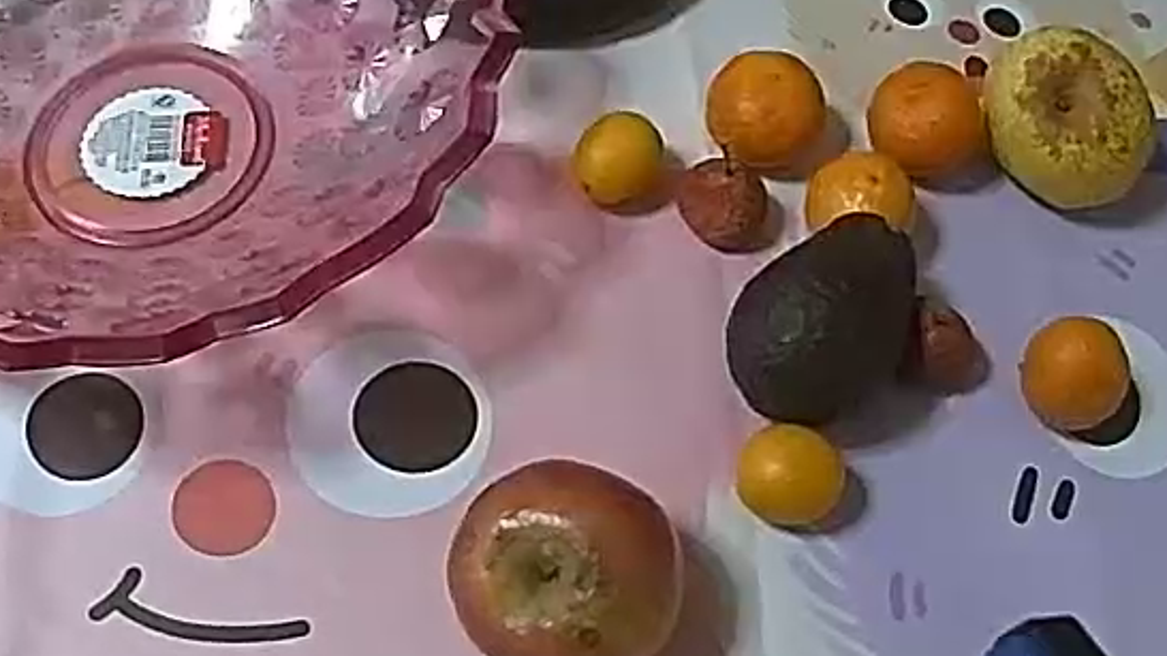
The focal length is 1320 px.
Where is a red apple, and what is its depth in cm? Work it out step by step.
Position in the image: (565, 571)
Opposite edges: (447, 573), (685, 573)
Span in the image = 685 - 447 = 238 px
Real span ~ 6.7 cm
Distance = focal length * real span / span in the image = 1320 * 6.7 / 238 = 37.2 cm
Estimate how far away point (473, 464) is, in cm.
43.1
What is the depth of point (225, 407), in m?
0.446
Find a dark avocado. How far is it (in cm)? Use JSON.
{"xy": [815, 321], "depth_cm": 39.9}
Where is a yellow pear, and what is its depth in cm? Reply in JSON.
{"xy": [1065, 118], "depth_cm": 45.4}
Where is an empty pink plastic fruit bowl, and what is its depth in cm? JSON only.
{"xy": [137, 90], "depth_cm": 52.6}
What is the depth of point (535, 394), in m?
0.446
